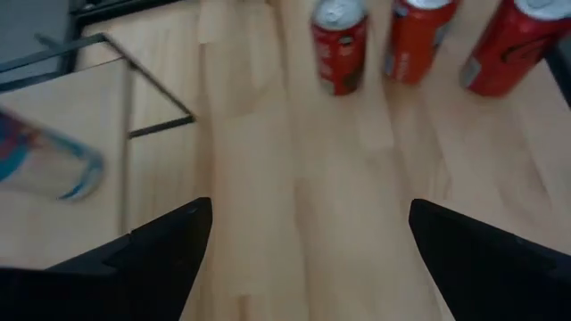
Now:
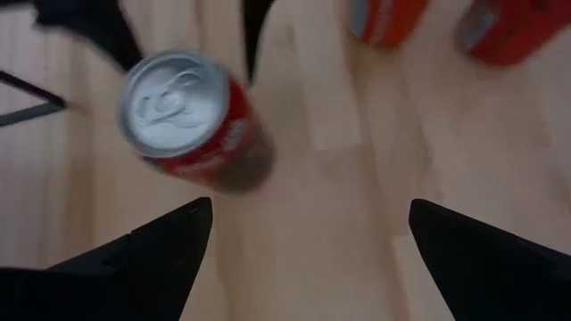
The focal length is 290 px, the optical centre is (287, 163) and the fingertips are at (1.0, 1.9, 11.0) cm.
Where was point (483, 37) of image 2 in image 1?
[475, 79]
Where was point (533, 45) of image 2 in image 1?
[509, 84]
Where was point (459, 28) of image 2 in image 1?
[461, 74]
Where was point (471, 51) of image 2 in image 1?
[470, 88]
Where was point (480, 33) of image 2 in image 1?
[473, 76]
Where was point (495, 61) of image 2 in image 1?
[487, 95]
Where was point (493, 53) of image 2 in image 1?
[484, 90]
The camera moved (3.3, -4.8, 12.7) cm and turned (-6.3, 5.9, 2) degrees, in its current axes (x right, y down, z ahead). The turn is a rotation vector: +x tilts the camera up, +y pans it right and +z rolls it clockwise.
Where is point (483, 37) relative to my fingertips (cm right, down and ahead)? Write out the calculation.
In image 1: (475, 79)
Lens distortion: small
Corrected for the turn = (475, 79) rotated by (6.3, -5.9, -2) degrees = (438, 43)
Disparity in x = 438 - 483 = -45 px
Pixels from centre = 438 - 287 = 151 px
Depth = (focal length * move right - pixels from centre * move ahead) / disparity = (290 * 3.3 - 151 * 12.7) / (-45) = (957 - 1917.7) / (-45) = -960.7 / (-45) = 21.3 cm
Right of the camera ~ 14.6 cm
Down from the camera ~ -9.4 cm
From the fingertips = (right, down, depth) - fingertips = (14.6, -9.4, 21.3) - (1.0, 1.9, 11.0) = (13.6, -11.3, 10.3) cm
If I closed now, would that point be between the fingertips? no
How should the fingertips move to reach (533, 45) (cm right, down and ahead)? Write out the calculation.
In image 1: (509, 84)
Lens distortion: small
Corrected for the turn = (509, 84) rotated by (6.3, -5.9, -2) degrees = (469, 48)
Disparity in x = 469 - 533 = -64 px
Pixels from centre = 469 - 287 = 182 px
Depth = (focal length * move right - pixels from centre * move ahead) / disparity = (290 * 3.3 - 182 * 12.7) / (-64) = (957 - 2311.4) / (-64) = -1354.4 / (-64) = 21.2 cm
Right of the camera ~ 18.3 cm
Down from the camera ~ -8.7 cm
From the fingertips = (right, down, depth) - fingertips = (18.3, -8.7, 21.2) - (1.0, 1.9, 11.0) = (17.3, -10.6, 10.2) cm
If I closed now, would that point be between the fingertips? no
